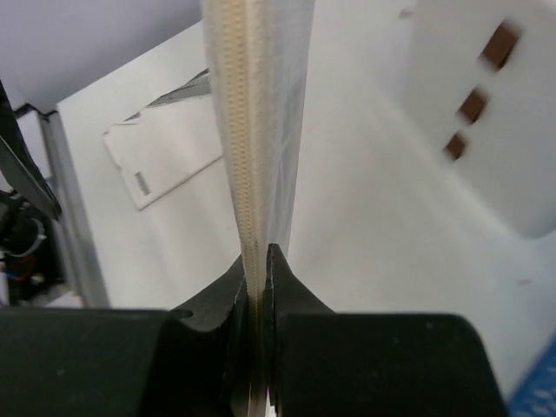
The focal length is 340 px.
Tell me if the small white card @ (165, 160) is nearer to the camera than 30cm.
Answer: No.
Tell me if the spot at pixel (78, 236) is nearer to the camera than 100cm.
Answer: Yes.
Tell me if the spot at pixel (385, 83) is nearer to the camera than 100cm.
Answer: Yes.
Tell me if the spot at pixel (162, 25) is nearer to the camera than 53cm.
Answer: No.
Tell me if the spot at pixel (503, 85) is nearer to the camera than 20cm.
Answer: No.
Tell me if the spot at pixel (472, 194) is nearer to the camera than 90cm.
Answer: Yes.
